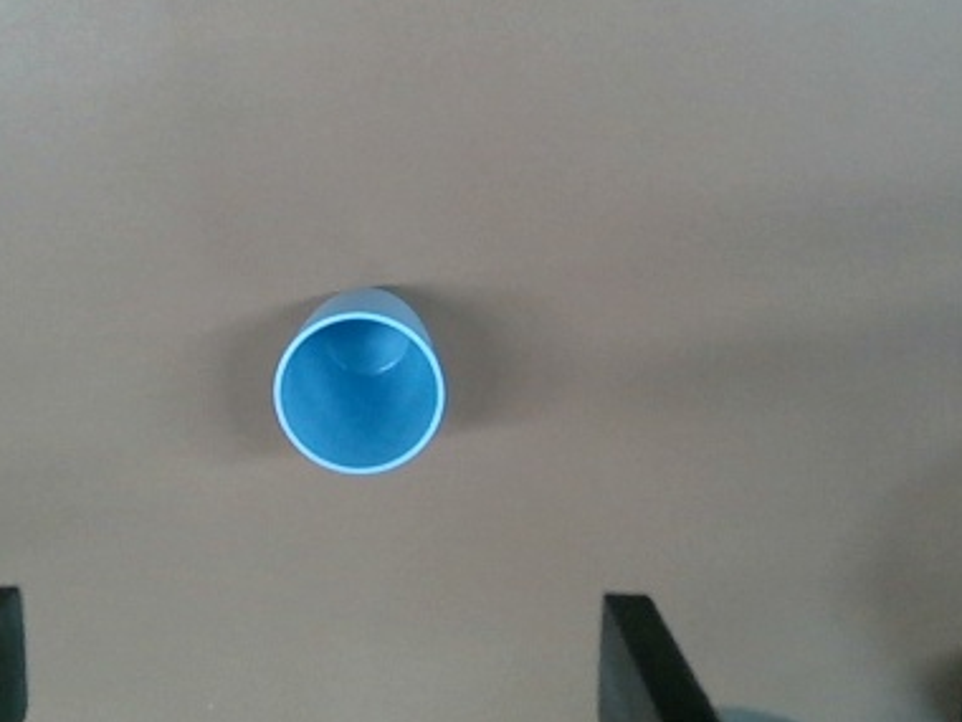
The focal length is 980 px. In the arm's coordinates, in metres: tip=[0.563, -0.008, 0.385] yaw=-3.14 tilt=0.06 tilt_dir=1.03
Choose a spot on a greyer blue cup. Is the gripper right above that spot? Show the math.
Greyer blue cup: pixel (360, 388)
Spot straight below the gripper: (383, 249)
Error right in the image ~ -0.012 m
Error up in the image ~ -0.072 m
Image right, in the arm's axes = (cos(yaw), sin(yaw)) = (cos(-3.14), sin(-3.14)) = (-1.000, -0.002)
Image up, in the arm's axes = (-sin(yaw), cos(yaw)) = (0.002, -1.000)
Move = error right * image right + error up * image up = -0.012 * (-1.000, -0.002) + (-0.072) * (0.002, -1.000) = (0.012, 0.072) m
Goal = tip + move = (0.563, -0.008) + (0.012, 0.072) = (0.575, 0.064) m
Distance to move = sqrt(0.012**2 + 0.072**2) = 0.073 m
Lined up (within 0.02 m)? 0.073 >= 0.02, so no
